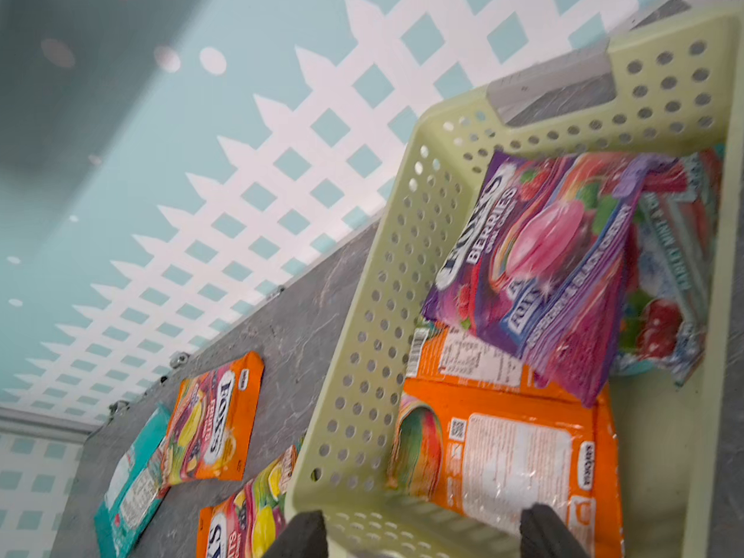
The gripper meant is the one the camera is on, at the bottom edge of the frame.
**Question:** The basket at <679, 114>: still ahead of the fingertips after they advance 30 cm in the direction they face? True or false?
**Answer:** false

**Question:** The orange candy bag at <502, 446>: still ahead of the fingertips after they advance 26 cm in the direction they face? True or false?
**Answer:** false

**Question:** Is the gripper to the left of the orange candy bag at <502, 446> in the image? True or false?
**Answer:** true

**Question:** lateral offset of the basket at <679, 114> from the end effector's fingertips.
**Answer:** Around 15.2 cm right.

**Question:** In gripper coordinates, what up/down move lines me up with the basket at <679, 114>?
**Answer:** In the tool frame, the vertical correction needed to align with the basket at <679, 114> is 8.3 cm up.

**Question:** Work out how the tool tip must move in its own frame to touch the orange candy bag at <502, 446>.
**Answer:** You'd move 4.6 cm right, 7.8 cm down and 11.3 cm forward.

